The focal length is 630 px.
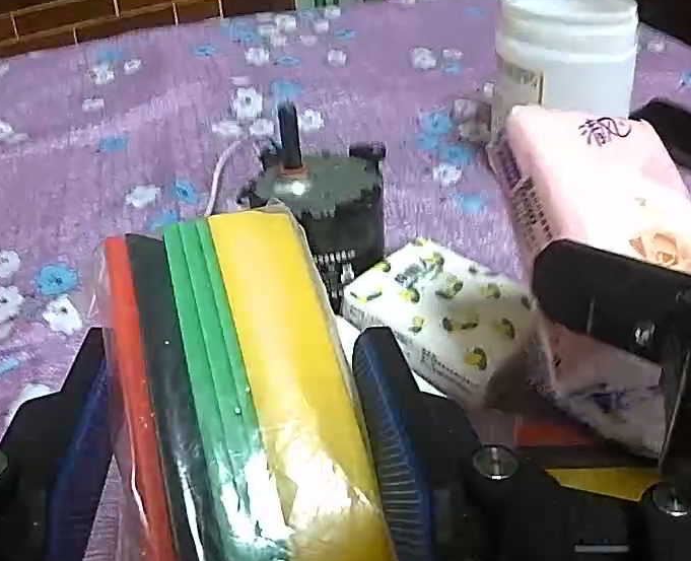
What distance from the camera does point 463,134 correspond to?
414 mm

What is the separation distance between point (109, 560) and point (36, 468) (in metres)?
0.129

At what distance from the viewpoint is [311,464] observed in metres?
0.103

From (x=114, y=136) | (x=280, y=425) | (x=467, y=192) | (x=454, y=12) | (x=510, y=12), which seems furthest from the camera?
(x=454, y=12)

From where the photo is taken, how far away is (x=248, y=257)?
0.404 feet

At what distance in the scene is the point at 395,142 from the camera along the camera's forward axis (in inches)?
16.02

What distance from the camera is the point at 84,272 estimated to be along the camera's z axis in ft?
0.990

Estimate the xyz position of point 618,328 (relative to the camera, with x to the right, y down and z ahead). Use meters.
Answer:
(0.055, 0.011, 0.118)

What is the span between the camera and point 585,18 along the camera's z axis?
0.943ft

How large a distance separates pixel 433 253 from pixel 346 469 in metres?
0.178

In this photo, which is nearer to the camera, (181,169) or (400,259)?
(400,259)

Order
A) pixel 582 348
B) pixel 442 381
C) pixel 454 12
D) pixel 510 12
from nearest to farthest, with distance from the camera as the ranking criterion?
pixel 582 348, pixel 442 381, pixel 510 12, pixel 454 12

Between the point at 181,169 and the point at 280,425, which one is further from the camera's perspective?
the point at 181,169

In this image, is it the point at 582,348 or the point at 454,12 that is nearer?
the point at 582,348

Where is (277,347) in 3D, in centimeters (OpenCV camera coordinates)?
(-1.2, 1.2, 11.4)

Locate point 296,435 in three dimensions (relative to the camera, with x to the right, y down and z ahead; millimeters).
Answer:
(-8, 27, 105)

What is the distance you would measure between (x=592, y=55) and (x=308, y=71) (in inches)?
11.03

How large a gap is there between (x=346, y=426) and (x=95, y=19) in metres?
1.144

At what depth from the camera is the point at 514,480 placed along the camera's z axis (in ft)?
0.266

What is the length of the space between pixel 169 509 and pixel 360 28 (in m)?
0.584

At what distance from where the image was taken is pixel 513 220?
0.544 feet

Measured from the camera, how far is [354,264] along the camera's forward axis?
26.6cm

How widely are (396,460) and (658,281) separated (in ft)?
0.203
